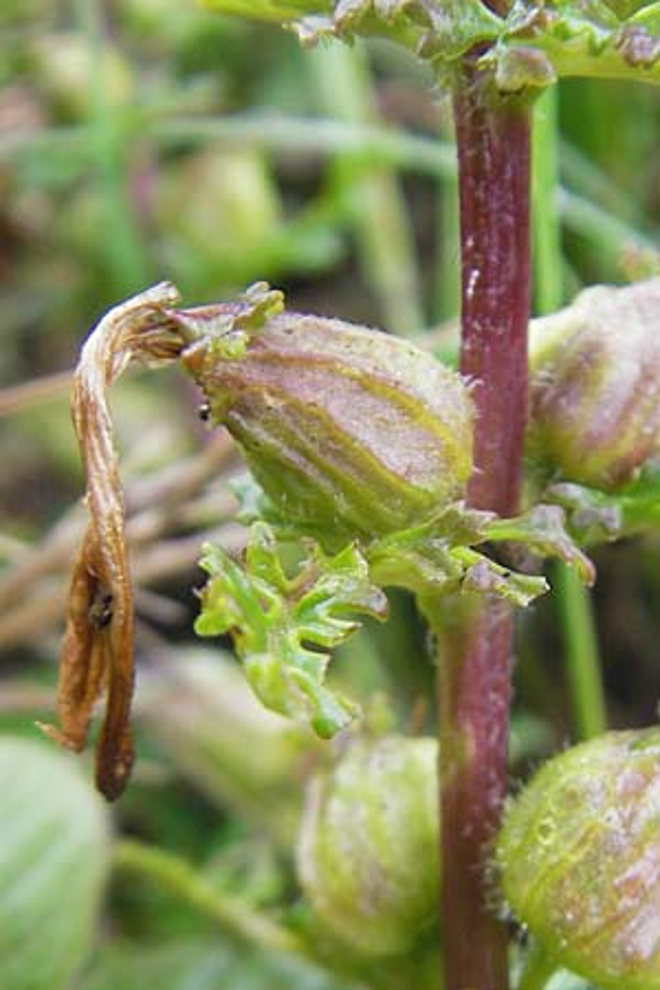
* **depth of the dry papery husk at pixel (108, 542):** 8.8 cm
* **range to the spot at (100, 368):** 9.0 cm
* **estimated 3D distance, the dry papery husk at pixel (108, 542) to the green leafy bract at pixel (289, 621):** 0.7 cm
* **the spot at (212, 342) depth:** 9.1 cm
